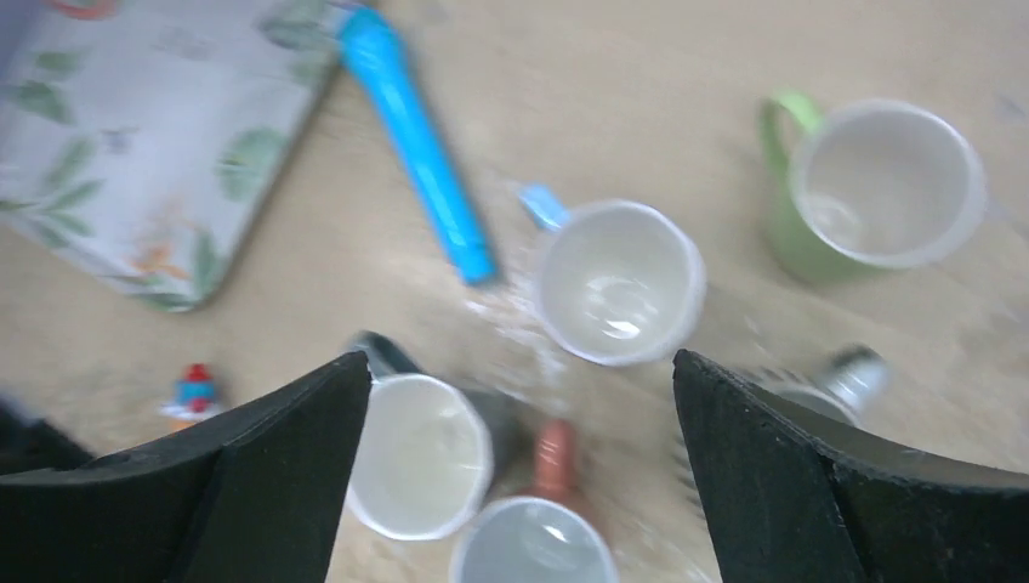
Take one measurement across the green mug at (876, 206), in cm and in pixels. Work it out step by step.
Real size: about 8.5 cm
Endpoints: (867, 101), (882, 271)
Size in pixels = sqrt((882 - 867)^2 + (271 - 101)^2) = 171 px
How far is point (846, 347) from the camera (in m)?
0.333
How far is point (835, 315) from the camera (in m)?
0.338
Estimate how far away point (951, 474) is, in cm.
6.6
